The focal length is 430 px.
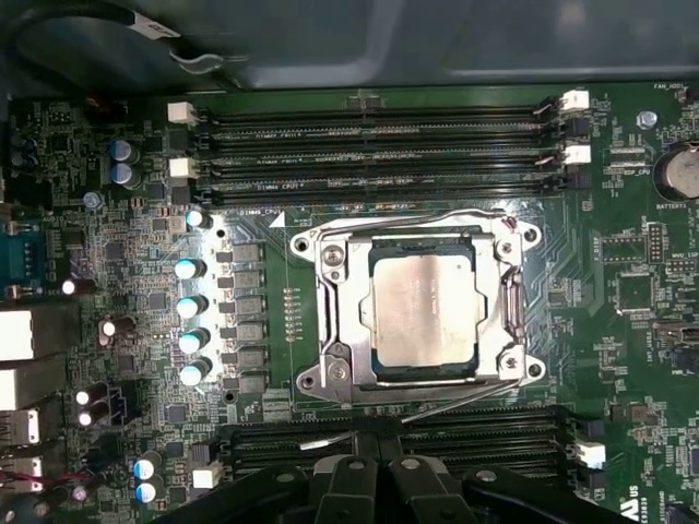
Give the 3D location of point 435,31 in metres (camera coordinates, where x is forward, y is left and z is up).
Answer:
(0.141, -0.029, 0.078)

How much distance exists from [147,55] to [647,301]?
220 millimetres

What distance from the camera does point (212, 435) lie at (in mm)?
179

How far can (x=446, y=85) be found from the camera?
0.179 metres

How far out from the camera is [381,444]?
137mm

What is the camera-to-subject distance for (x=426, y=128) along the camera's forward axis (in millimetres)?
178

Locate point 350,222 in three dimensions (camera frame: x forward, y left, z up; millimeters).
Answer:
(178, -1, 19)

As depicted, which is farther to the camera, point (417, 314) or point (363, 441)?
point (417, 314)

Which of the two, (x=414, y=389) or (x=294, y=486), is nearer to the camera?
(x=294, y=486)

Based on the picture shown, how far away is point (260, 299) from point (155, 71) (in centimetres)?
9.4

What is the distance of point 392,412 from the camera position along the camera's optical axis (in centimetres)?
18.1

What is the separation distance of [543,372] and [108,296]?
0.604 ft

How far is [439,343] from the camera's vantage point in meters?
0.174

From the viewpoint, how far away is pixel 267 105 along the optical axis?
0.579 feet

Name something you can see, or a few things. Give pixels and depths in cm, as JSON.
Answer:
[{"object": "square metal-framed socket", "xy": [329, 317], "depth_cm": 17.5}, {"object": "small flat square cpu", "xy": [423, 305], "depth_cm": 17.3}, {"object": "green motherboard", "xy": [612, 329], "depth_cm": 18.5}]

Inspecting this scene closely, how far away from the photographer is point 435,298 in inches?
6.82

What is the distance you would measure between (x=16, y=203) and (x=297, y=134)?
10.6 centimetres
